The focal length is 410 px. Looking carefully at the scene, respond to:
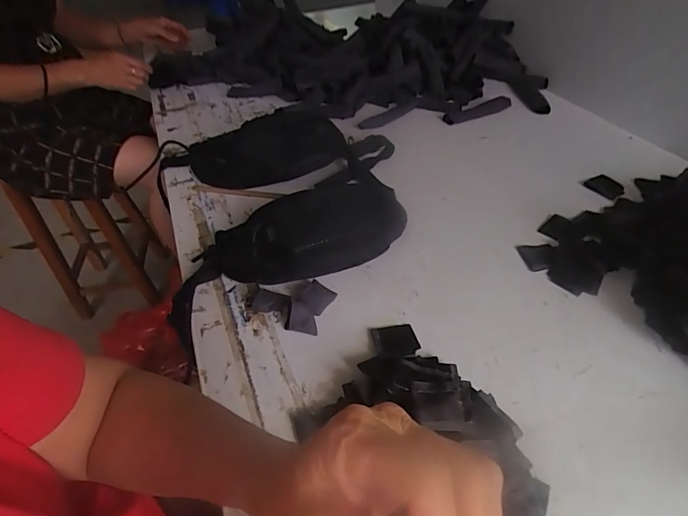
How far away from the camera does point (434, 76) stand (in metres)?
0.96

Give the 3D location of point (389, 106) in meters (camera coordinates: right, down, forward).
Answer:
(0.107, -0.358, 0.962)

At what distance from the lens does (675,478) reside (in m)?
0.36

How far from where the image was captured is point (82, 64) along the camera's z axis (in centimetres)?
101.8

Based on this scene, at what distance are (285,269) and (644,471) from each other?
42.8cm

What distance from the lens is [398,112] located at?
916 mm

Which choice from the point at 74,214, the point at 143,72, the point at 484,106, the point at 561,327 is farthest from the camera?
the point at 74,214

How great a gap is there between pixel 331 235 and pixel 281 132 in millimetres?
346

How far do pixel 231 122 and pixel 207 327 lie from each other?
60.3 cm

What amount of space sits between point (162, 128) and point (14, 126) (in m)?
0.39

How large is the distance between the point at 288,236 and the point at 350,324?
0.15 meters

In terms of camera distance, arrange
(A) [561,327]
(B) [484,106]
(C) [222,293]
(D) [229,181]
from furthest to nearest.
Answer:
(B) [484,106] > (D) [229,181] > (C) [222,293] > (A) [561,327]

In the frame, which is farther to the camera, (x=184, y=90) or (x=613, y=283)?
(x=184, y=90)

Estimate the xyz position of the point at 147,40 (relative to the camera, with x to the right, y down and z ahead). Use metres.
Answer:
(-0.593, -0.654, 1.226)

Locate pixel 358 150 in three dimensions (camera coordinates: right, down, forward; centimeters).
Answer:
(2.7, -20.5, 77.9)

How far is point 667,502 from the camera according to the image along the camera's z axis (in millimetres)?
351

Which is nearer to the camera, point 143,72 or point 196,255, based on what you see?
point 196,255

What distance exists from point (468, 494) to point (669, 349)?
44.0 cm

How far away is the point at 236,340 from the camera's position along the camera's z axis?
49.2cm

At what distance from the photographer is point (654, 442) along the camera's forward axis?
15.08 inches

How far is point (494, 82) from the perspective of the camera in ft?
3.31

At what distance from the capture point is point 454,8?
3.308ft

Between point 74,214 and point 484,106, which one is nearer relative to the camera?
point 484,106
